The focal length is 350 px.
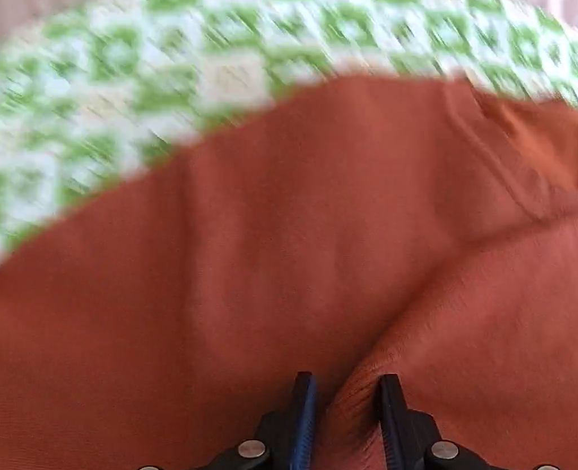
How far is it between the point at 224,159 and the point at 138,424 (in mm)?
122

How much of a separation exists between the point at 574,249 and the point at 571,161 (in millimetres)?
70

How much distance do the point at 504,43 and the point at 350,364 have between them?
0.286 metres

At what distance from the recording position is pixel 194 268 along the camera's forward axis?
0.463 feet

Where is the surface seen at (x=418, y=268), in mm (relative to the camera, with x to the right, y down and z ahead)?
(58, 14, 150)

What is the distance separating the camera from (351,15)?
219 millimetres

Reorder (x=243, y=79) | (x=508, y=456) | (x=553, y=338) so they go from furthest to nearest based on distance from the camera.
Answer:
(x=243, y=79), (x=553, y=338), (x=508, y=456)

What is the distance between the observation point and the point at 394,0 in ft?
0.712

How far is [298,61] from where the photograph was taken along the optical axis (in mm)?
214

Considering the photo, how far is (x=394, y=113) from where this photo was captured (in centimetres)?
18.5

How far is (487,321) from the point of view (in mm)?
135

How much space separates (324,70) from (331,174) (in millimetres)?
96

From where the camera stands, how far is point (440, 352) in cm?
12.7

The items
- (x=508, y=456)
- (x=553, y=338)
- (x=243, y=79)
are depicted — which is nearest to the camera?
(x=508, y=456)

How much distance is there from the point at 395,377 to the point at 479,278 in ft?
0.227

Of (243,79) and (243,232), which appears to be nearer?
(243,232)

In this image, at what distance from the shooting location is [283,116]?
171 mm

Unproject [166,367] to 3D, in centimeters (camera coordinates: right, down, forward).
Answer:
(-5.1, 5.1, 12.7)

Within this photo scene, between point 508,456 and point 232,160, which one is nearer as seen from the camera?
point 508,456

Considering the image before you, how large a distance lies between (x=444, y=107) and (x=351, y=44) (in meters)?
0.083

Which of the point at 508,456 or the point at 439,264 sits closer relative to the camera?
the point at 508,456

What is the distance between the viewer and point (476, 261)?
0.149 meters

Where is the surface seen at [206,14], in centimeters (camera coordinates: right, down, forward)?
(-6.4, -15.9, 21.0)
